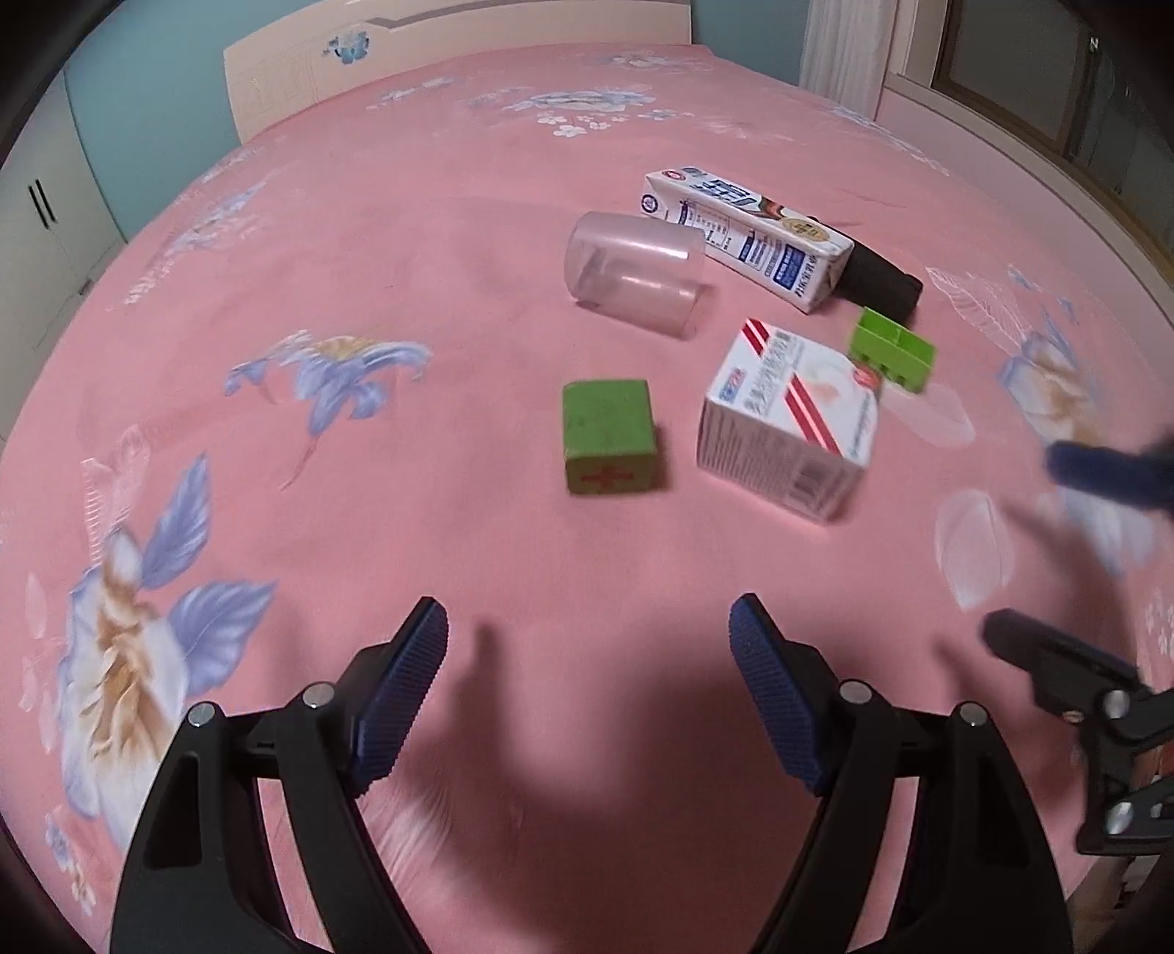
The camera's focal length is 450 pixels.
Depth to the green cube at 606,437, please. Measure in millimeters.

Maybe 143 mm.

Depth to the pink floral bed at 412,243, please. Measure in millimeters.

Maybe 252 mm.

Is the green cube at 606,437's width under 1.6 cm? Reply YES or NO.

NO.

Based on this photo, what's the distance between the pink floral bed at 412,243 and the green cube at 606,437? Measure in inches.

It comes to 8.8 in.

